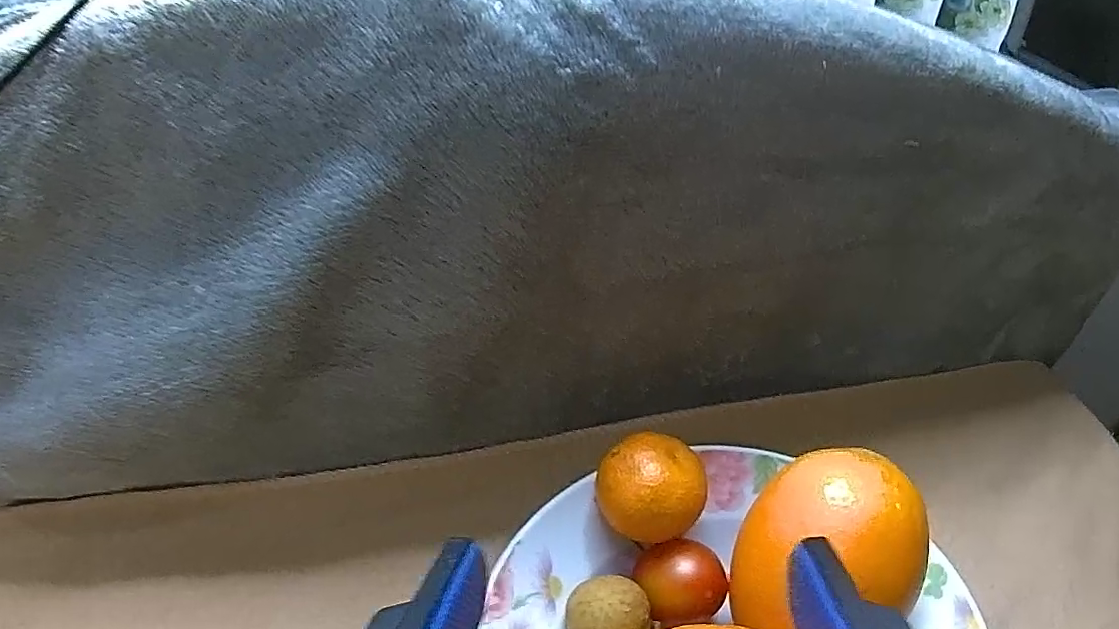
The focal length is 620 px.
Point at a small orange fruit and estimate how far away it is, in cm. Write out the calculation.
Pixel: (652, 477)
Endpoints: (611, 448), (690, 526)
Span in pixels = √((690 − 611)² + (526 − 448)²) = 111 px
Physical span ≈ 3.5 cm
Depth = focal length × physical span / span in pixels = 620 × 3.5 / 111 = 19.5 cm
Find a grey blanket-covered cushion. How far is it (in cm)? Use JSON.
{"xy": [369, 178], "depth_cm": 13.8}
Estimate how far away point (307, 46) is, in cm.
11.8
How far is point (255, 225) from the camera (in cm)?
13.5
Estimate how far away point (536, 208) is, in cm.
16.2
